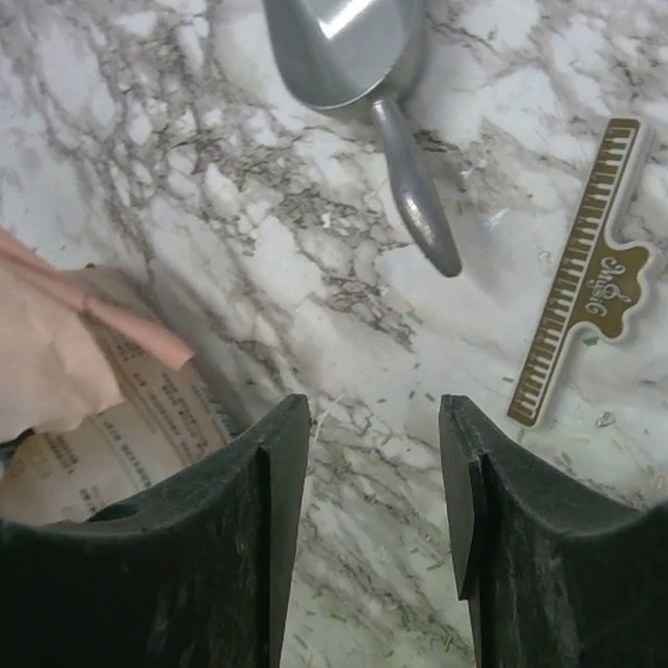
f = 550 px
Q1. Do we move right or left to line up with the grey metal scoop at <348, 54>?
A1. Left.

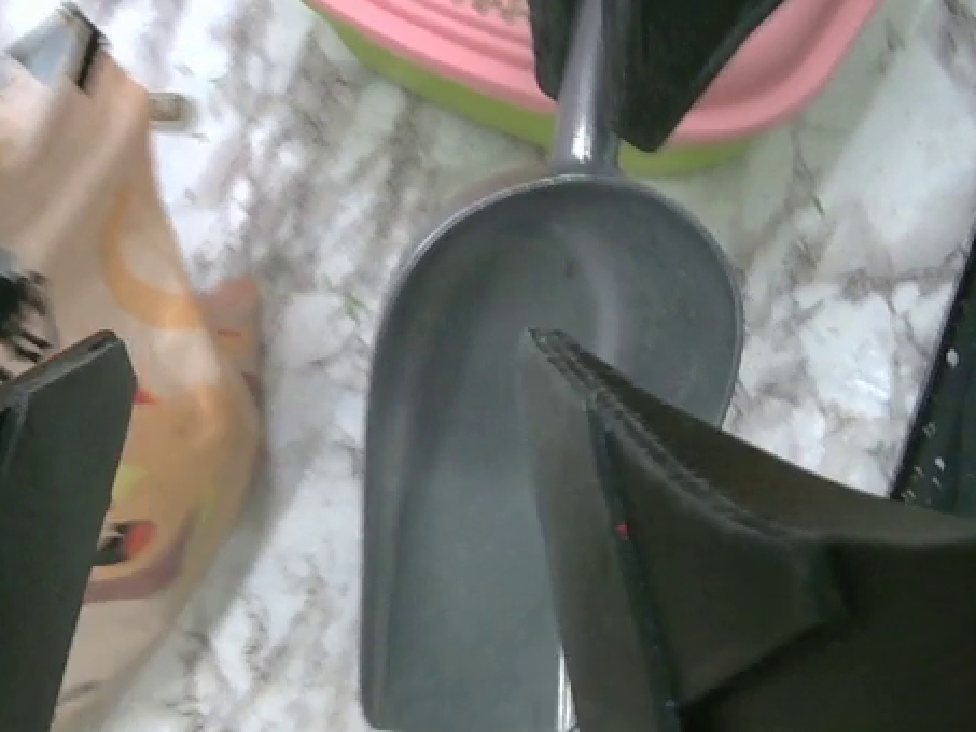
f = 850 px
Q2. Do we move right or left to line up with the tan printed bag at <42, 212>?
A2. Left.

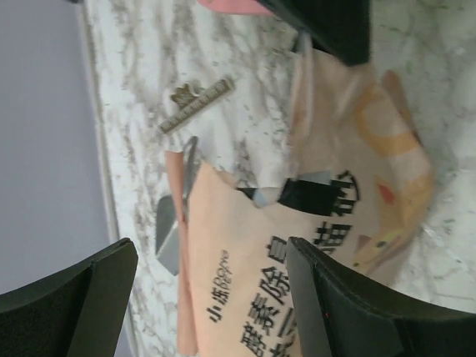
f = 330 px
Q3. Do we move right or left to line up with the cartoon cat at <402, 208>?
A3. Right.

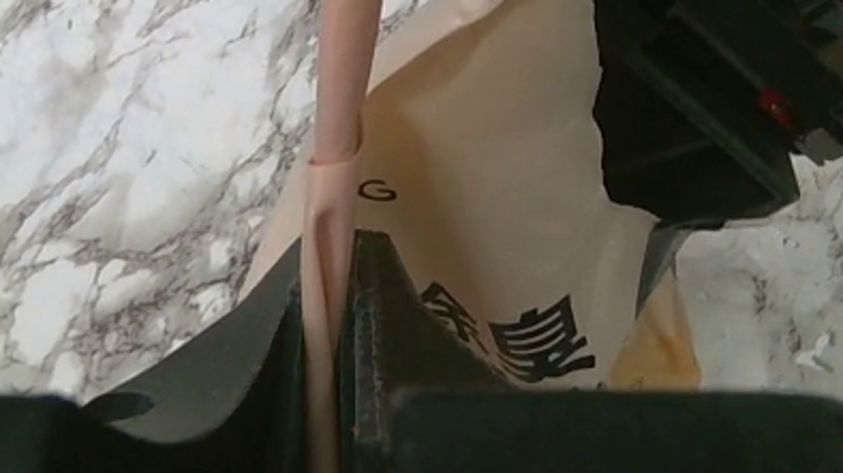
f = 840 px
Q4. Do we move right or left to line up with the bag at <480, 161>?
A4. Right.

